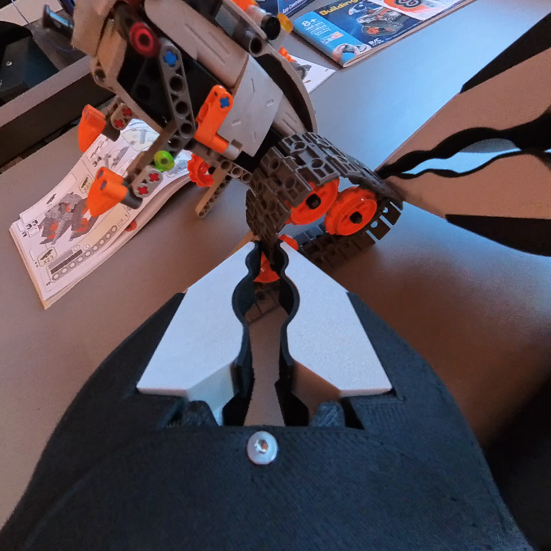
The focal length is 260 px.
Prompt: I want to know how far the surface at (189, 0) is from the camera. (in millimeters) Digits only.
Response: 86

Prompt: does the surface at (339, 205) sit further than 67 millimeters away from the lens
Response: Yep

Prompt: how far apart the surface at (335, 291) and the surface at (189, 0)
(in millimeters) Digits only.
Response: 113

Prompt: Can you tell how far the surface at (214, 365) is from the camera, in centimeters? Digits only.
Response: 7.0

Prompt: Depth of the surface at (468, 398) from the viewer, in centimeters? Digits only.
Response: 14.5

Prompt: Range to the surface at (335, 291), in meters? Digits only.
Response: 0.096

